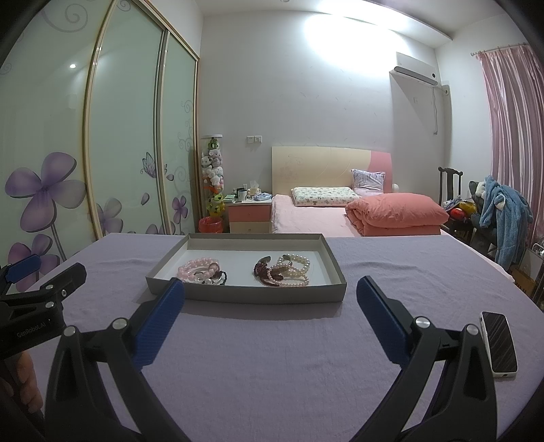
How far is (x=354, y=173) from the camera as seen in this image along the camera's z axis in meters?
2.16

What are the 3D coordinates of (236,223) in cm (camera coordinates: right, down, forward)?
(-36.3, 2.0, 216.1)

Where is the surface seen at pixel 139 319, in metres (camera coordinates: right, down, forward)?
(-0.052, 0.039, 0.064)

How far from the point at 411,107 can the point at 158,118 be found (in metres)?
2.91

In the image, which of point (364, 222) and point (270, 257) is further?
point (364, 222)

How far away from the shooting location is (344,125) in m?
2.14

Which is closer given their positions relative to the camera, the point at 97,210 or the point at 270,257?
the point at 270,257

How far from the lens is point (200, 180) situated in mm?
2283

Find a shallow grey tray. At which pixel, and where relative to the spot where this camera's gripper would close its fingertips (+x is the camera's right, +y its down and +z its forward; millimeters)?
[245, 295], offset (-39, 70, 160)

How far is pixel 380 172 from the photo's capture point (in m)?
2.19

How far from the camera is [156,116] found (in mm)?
1322

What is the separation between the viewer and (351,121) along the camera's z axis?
6.941 feet

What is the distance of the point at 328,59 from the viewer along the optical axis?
6.156 feet

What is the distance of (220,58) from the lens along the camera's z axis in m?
1.89

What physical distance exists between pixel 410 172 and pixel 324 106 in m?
1.41

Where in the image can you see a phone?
(500, 343)

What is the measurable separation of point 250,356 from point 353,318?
0.15 metres

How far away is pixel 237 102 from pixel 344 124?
1.26 meters

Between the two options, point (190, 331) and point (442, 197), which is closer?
point (190, 331)
